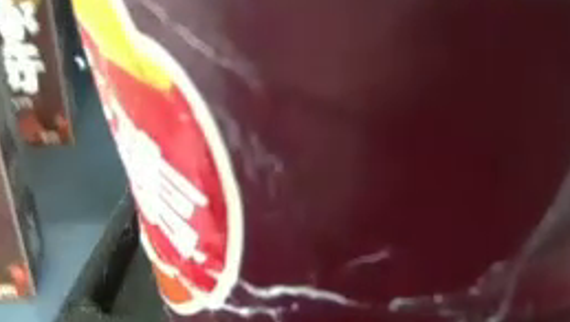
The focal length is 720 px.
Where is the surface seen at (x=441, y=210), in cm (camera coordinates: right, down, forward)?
(1.0, 0.3, 4.6)

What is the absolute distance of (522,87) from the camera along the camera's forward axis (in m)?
0.04

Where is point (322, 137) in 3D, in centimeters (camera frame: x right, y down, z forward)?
(0.2, -0.1, 4.3)

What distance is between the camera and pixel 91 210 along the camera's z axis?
43.8 centimetres

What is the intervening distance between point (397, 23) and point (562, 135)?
12 millimetres

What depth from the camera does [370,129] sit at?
4.2cm

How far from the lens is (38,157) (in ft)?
1.55

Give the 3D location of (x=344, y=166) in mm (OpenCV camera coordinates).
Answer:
(4, 0, 45)

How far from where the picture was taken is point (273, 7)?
0.125 feet

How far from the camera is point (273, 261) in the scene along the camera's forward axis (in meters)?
0.05

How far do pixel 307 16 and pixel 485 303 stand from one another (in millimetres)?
27

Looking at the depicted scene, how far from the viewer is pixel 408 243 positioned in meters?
0.05

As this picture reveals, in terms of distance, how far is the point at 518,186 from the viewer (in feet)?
0.14

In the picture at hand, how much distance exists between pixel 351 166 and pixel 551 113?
0.48 inches

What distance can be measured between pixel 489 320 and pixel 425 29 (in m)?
0.03

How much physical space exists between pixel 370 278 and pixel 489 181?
0.01 metres

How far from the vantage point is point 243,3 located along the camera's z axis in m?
0.04
